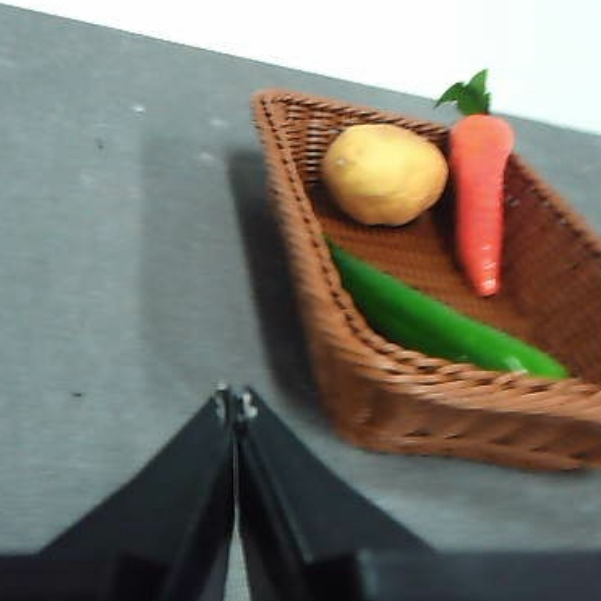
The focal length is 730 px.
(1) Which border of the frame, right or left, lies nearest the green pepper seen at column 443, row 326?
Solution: right
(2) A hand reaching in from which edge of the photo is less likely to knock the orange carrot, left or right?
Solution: left
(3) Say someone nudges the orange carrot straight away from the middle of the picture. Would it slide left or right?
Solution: right
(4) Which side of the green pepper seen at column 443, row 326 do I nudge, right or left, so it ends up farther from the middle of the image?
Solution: left
